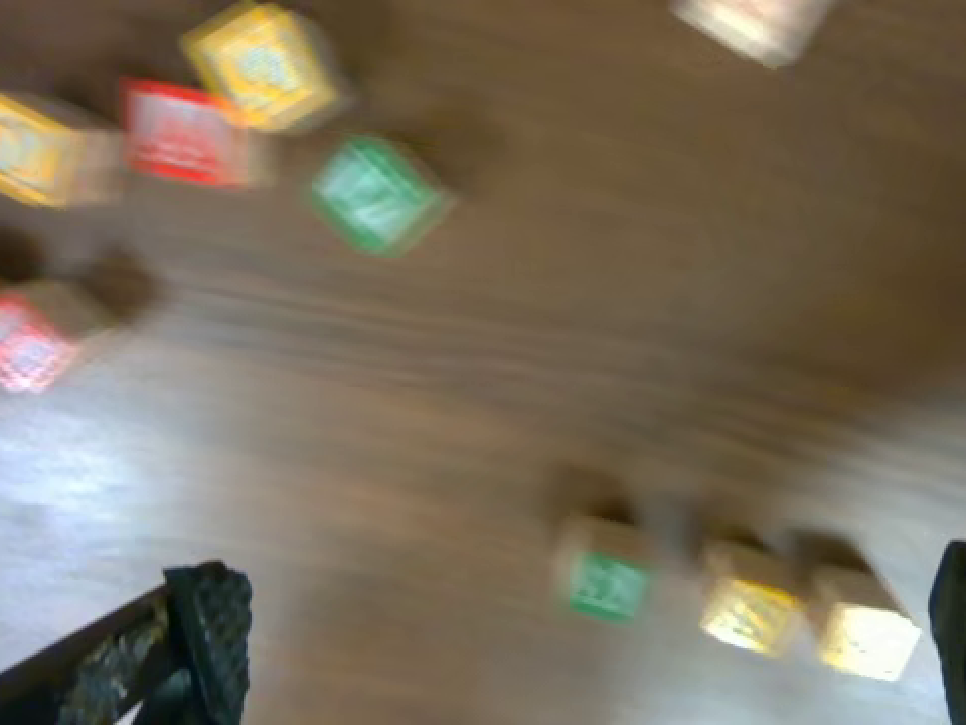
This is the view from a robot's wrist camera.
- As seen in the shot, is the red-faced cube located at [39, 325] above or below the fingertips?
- Above
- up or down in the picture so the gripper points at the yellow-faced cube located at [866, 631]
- Down
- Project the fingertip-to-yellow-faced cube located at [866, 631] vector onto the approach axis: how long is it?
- Approx. 12.9 centimetres
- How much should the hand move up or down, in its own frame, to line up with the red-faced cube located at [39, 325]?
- Down: 2.3 centimetres
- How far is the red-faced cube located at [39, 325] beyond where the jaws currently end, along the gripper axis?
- Approx. 15.5 centimetres
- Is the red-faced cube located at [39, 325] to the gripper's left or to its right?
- Left
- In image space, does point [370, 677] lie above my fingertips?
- No
